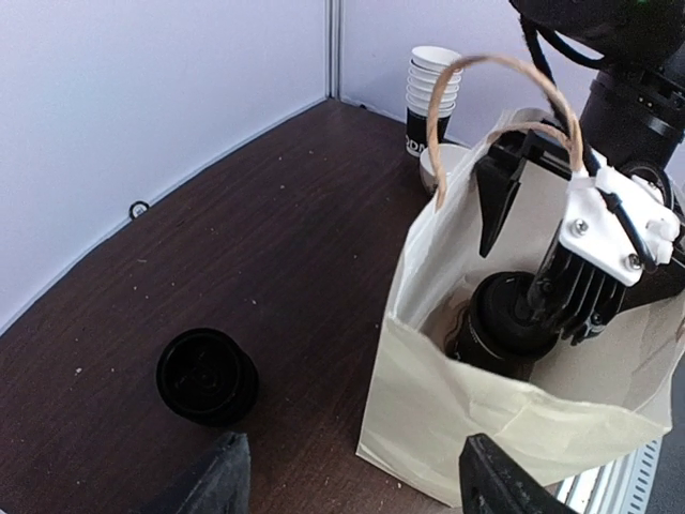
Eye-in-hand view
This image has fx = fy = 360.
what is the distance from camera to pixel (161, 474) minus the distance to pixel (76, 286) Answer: -143 mm
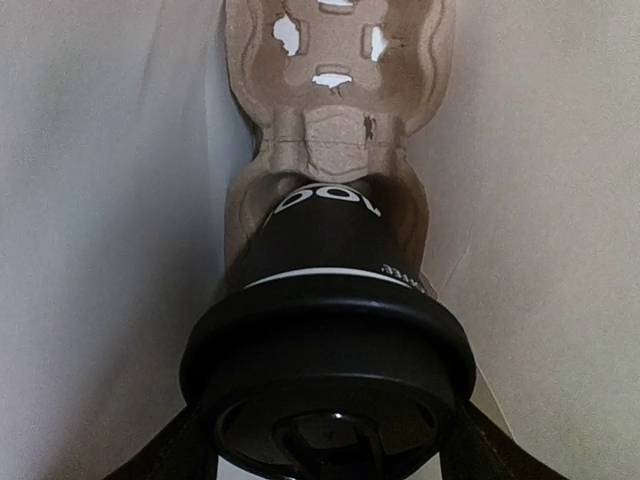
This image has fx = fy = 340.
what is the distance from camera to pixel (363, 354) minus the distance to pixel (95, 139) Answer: -66 mm
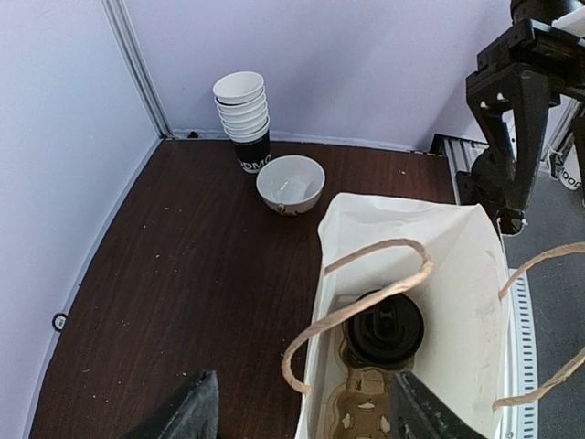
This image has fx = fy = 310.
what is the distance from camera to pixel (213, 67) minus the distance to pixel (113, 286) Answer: 106 mm
